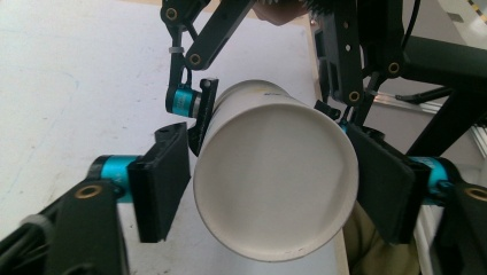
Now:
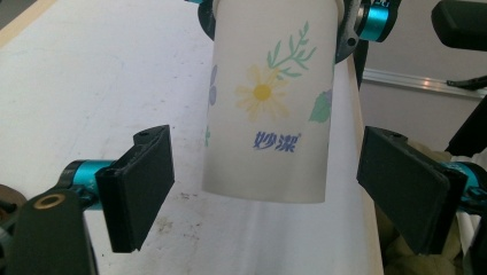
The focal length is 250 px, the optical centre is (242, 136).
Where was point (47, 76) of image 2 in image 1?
out of view
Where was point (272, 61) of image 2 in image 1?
moved
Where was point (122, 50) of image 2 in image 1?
[76, 68]
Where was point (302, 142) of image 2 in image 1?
moved
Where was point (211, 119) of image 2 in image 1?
moved
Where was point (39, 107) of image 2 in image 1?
out of view
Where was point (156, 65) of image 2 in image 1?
[117, 86]
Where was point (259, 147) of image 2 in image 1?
moved
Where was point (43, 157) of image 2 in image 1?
out of view
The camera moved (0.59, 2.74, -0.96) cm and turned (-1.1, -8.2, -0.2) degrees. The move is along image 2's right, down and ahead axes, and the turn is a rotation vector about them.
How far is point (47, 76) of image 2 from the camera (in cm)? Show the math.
In image 1: out of view, so can't triangulate
Depth ≈ 33.3 cm
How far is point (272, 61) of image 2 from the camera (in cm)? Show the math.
In image 1: it moved, so can't triangulate
Depth ≈ 9.3 cm
